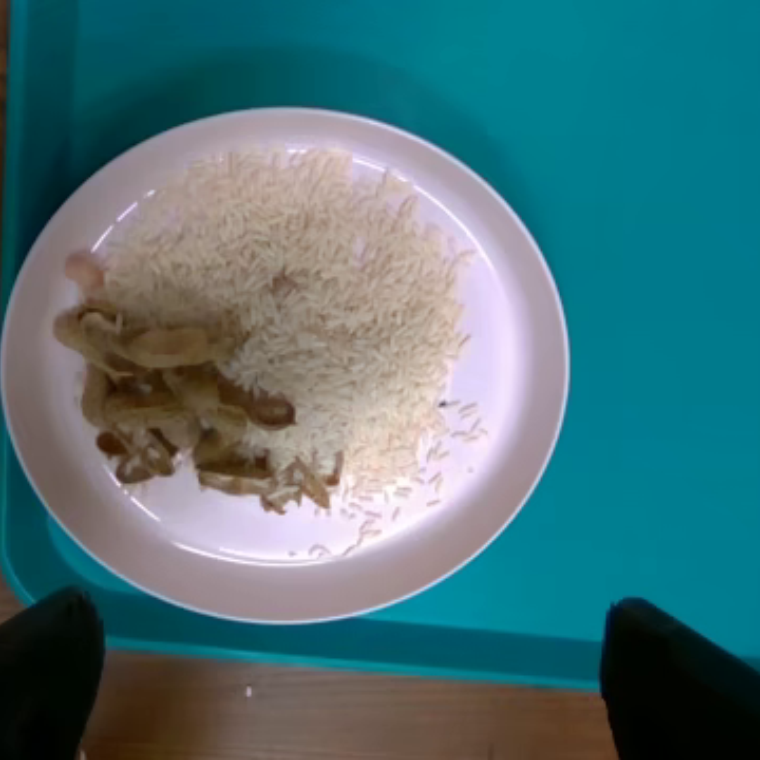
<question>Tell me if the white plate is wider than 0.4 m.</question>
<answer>No.</answer>
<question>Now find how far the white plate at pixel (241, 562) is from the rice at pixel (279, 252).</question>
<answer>About 0.124 m.</answer>
